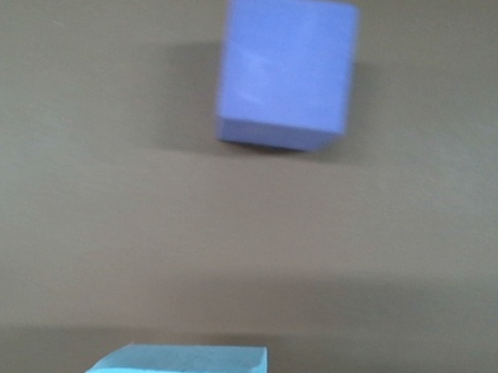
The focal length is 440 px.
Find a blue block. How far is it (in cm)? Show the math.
Location: (289, 49)
Edges: (222, 63), (351, 79)
Apparent size = √((351 - 222)² + (79 - 63)²) = 130 px
True size ≈ 6.1 cm
Depth = focal length × true size / apparent size = 440 × 6.1 / 130 = 20.6 cm
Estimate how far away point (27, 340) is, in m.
0.27
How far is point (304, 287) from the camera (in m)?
0.27
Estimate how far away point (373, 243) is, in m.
0.27
